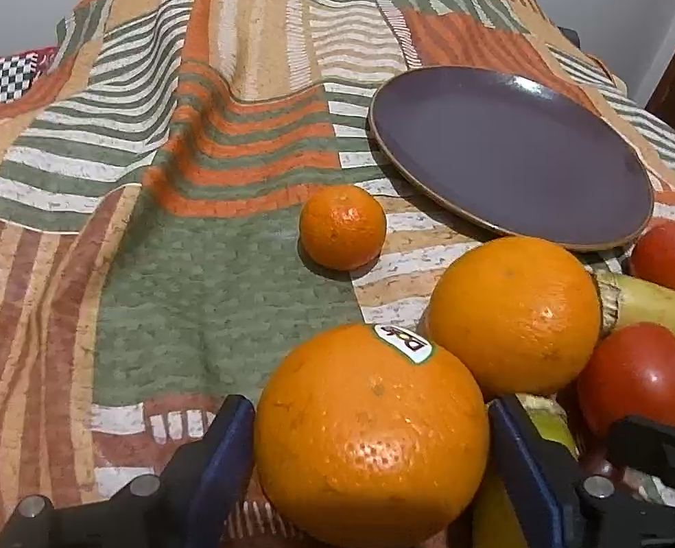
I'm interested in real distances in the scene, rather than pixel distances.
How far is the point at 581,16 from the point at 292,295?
74.38 inches

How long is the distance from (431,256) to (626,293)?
0.090 meters

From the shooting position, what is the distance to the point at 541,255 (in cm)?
13.4

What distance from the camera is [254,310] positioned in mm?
166

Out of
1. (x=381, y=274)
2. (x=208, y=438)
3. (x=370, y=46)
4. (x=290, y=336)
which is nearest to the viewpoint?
(x=208, y=438)

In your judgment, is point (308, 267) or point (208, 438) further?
point (308, 267)

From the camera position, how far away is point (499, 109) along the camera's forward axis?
281 millimetres

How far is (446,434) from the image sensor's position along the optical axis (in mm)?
93

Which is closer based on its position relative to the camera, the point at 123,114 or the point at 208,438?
the point at 208,438

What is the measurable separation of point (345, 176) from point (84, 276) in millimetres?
140

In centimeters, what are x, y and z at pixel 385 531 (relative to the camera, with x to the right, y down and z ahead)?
(1.1, 6.2, 8.8)

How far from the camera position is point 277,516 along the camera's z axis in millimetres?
110

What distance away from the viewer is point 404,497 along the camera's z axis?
8.6cm

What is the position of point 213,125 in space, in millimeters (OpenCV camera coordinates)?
(-77, -91, 240)

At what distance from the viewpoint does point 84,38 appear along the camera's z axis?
346 mm

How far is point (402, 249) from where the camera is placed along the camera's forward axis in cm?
19.2

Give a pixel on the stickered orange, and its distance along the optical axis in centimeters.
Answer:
[370,436], 9.0 centimeters

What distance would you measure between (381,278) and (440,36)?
304mm
